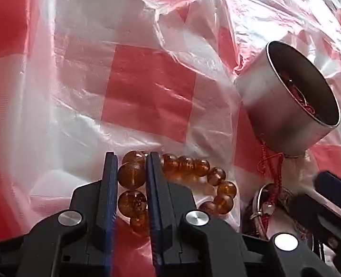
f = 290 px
Which of the spot at column 305, row 84 and the spot at column 127, row 195 is at the greater distance from the camera?
the spot at column 305, row 84
What is the distance between the spot at column 305, row 84 and the spot at column 164, row 276, measured point to point? Answer in centimetres.
around 27.0 centimetres
Camera-wise, the spot at column 12, row 82 or the spot at column 190, row 60, which is closer?
the spot at column 12, row 82
From the camera's point of view, is the spot at column 13, row 79 more than 8 centimetres away? Write 1 for yes and 0 for no.
1
How far away from the viewer does the spot at column 164, row 276 sit? Answer in centimetres.
around 7.3 centimetres
distance from camera to the spot at column 81, row 131? Answer in centimetres.
around 14.7 centimetres
